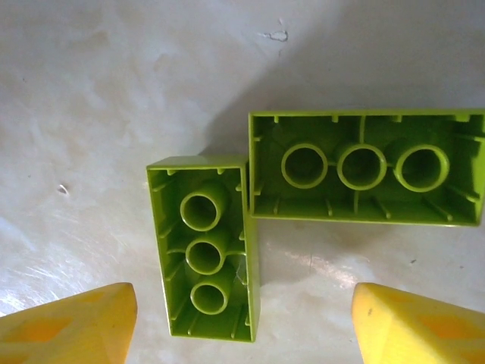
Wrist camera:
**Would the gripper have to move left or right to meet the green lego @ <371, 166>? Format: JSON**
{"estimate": "right"}

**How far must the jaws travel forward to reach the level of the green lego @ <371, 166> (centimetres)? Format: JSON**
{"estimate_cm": 1.7}

